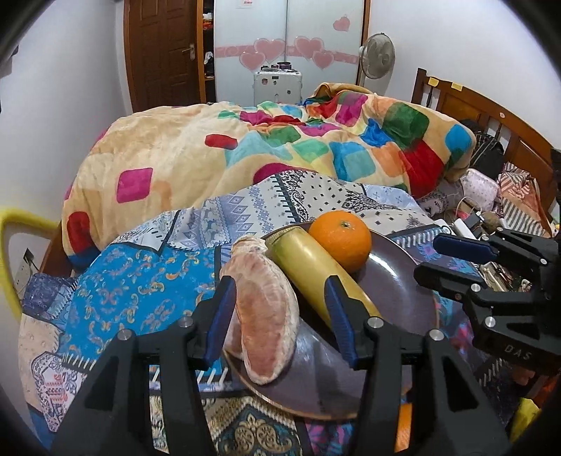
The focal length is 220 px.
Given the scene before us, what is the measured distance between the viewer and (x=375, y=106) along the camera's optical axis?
0.605m

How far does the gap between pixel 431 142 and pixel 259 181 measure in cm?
48.8

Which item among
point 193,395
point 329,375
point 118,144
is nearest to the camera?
point 193,395

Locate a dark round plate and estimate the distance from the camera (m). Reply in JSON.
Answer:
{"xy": [396, 291], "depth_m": 0.181}

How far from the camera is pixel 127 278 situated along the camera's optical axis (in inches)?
7.39

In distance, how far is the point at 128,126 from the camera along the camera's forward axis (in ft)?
1.505

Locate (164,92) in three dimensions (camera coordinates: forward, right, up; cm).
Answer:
(177.7, -127.9, 146.8)

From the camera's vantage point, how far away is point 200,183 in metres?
0.393

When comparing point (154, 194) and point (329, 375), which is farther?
point (154, 194)

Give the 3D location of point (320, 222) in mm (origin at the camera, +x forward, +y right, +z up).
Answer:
(193, 35, 3)

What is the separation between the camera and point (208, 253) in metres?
0.223

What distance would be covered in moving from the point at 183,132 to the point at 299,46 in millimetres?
1620

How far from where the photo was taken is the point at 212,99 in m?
1.630

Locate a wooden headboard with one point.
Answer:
(491, 119)

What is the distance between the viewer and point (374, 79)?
133.5 cm

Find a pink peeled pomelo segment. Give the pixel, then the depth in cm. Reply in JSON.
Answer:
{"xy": [263, 309], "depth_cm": 13.7}

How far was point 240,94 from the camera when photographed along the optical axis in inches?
63.10

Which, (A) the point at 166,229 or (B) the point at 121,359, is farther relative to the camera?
(A) the point at 166,229

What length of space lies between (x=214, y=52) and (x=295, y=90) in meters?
0.802

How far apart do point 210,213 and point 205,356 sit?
298mm
